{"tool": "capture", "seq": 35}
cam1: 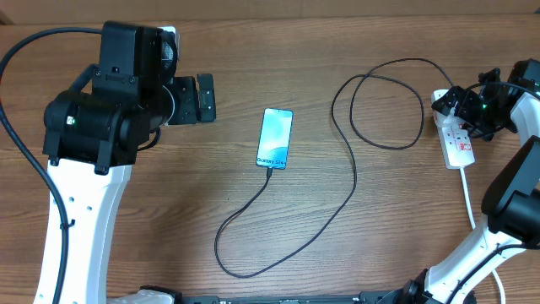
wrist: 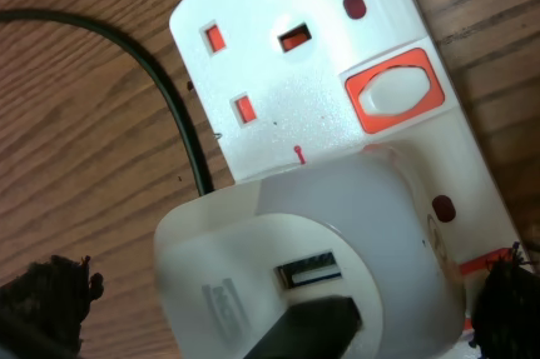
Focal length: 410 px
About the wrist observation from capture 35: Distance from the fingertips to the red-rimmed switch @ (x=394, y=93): 0.05 meters.
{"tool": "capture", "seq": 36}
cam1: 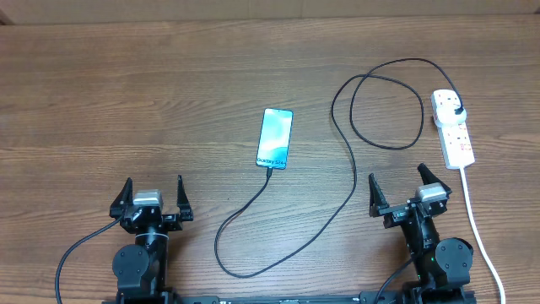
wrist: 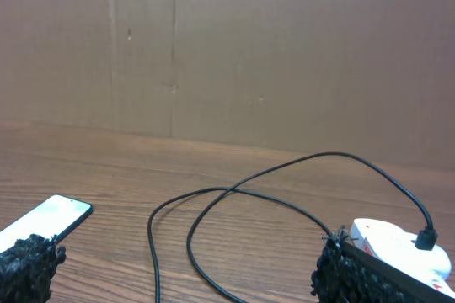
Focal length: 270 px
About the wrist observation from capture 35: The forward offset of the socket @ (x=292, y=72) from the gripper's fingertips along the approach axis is 0.03 meters.
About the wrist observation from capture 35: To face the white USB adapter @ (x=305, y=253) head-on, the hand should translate 0.00 meters right and 0.02 meters up.
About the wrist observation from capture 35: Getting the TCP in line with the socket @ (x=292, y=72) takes 0.00 meters right and 0.04 meters up.
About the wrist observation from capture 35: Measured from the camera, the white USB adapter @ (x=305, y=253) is 0.08 meters away.
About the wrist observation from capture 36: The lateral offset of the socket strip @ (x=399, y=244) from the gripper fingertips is 0.22 meters right.
